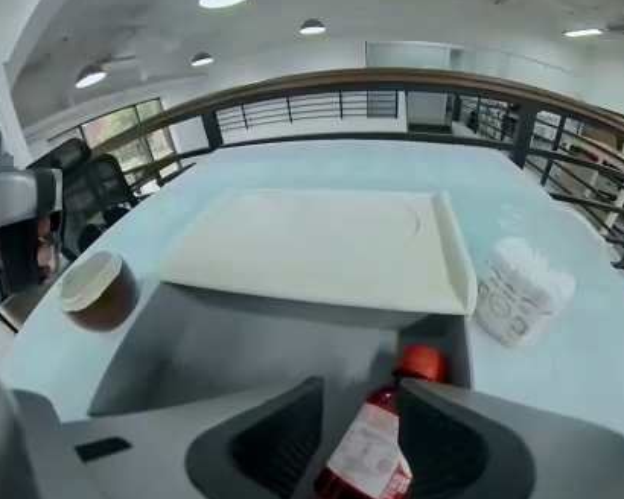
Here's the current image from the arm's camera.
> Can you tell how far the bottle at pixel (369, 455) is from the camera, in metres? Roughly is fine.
Roughly 0.09 m.
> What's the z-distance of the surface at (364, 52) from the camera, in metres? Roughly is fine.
Roughly 4.41 m from the viewpoint.
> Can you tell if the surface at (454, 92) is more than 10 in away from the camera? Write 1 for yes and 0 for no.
1
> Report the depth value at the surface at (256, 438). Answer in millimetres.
About 59 mm from the camera.
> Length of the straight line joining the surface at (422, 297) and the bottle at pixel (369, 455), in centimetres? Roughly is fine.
Around 9 cm.
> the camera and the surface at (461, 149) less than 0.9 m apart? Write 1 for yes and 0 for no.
1
